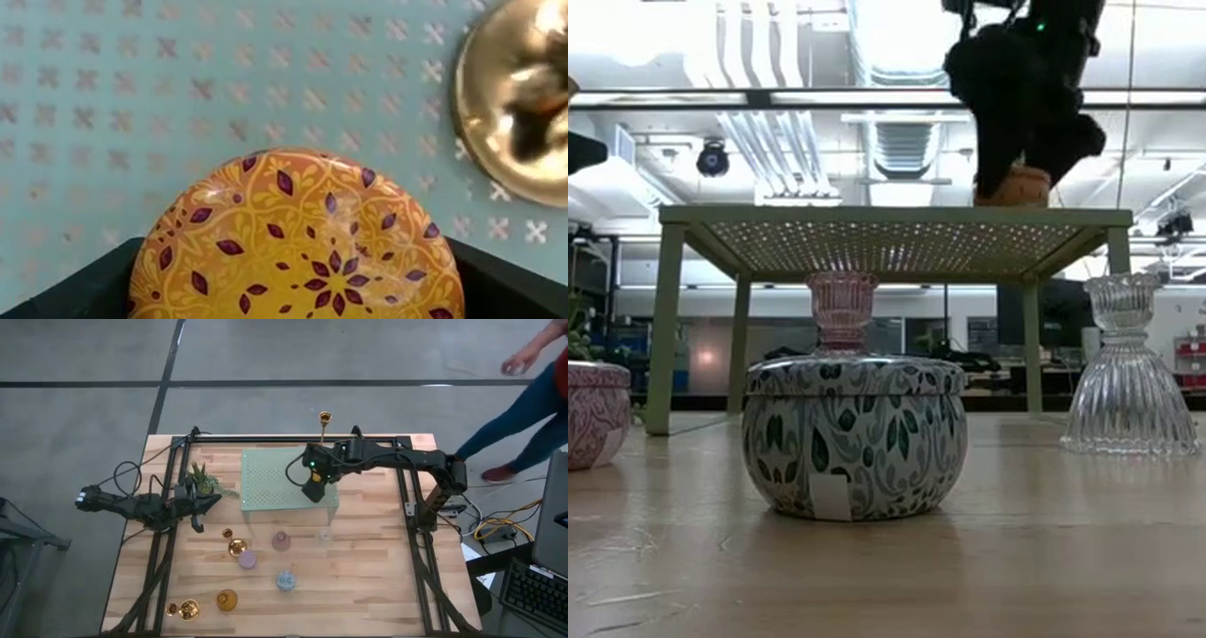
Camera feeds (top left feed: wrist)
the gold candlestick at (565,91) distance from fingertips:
9.1cm
